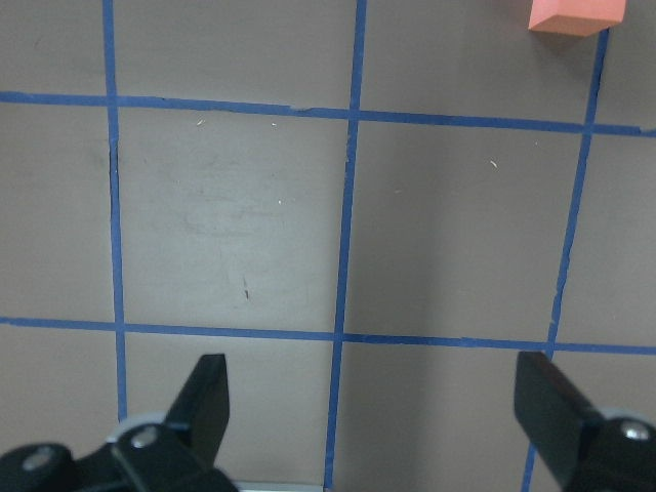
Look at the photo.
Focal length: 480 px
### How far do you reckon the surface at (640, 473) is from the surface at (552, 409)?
Approx. 33 mm.

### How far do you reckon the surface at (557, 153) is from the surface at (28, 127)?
Approx. 535 mm.

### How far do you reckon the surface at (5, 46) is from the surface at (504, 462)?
Approx. 700 mm.

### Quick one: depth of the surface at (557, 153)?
Approx. 494 mm.

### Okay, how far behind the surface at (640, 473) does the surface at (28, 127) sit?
Approx. 391 mm.

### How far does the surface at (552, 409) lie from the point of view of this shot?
Approx. 117 mm.

